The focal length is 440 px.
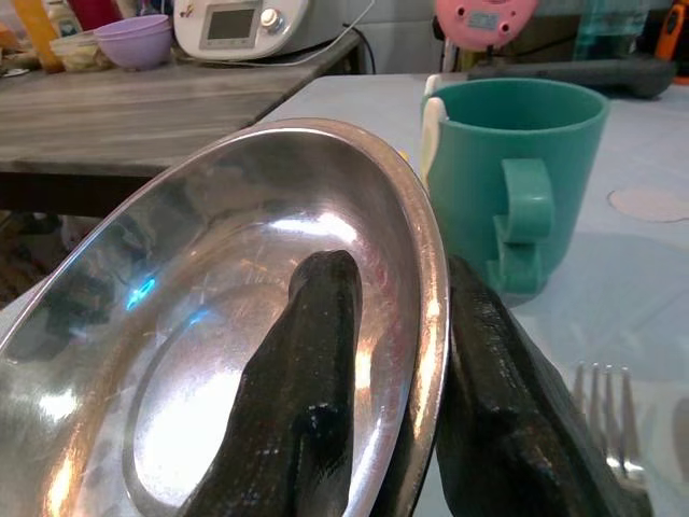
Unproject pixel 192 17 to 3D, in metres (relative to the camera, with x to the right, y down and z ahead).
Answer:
(-0.272, -0.418, 0.780)

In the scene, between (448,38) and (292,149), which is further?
(448,38)

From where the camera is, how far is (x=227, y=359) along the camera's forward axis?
0.148m

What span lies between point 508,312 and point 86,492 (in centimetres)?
14.8

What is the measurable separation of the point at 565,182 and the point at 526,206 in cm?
2.4

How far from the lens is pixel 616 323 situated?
0.205m

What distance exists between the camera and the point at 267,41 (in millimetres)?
721

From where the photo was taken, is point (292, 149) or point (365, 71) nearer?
point (292, 149)

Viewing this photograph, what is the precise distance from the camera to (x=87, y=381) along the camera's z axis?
0.545 ft

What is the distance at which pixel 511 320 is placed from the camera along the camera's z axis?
72 millimetres

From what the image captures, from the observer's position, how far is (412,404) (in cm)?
6.6

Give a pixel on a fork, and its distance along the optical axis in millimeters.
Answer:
(610, 417), 161 millimeters

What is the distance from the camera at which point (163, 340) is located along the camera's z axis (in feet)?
0.559

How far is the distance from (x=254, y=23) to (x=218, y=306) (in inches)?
27.72

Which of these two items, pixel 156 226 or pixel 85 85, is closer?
pixel 156 226

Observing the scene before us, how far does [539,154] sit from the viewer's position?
0.162 metres

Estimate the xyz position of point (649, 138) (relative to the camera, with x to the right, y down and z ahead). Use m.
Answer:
(0.265, -0.099, 0.381)

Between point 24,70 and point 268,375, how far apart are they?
117.0 centimetres
